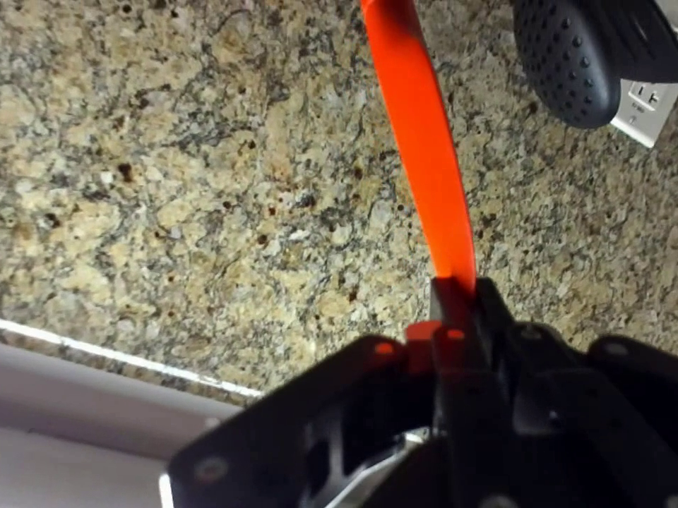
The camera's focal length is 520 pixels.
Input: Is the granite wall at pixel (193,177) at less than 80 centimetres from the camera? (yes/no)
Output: yes
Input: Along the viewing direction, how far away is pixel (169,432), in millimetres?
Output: Roughly 345 millimetres from the viewpoint.
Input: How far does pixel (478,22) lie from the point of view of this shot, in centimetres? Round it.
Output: About 37 centimetres from the camera.
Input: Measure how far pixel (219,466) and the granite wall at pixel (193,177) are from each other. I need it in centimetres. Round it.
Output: Roughly 28 centimetres.
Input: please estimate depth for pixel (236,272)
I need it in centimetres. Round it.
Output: About 36 centimetres.
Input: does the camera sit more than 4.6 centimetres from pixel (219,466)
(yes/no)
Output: yes
